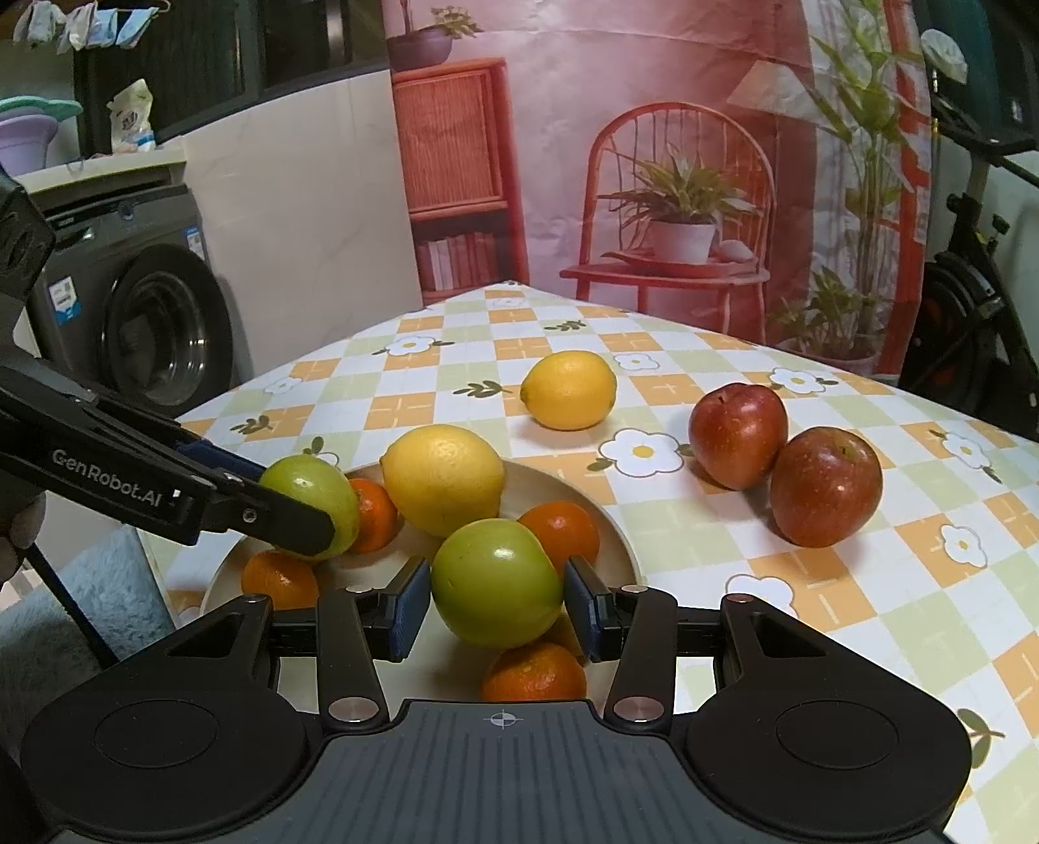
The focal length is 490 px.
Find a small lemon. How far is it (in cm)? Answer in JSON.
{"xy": [569, 390], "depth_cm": 30.9}
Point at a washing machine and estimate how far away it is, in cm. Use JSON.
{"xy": [150, 319], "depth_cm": 96.0}
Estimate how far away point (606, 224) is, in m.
0.835
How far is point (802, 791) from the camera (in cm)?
3.6
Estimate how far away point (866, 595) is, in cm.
18.3
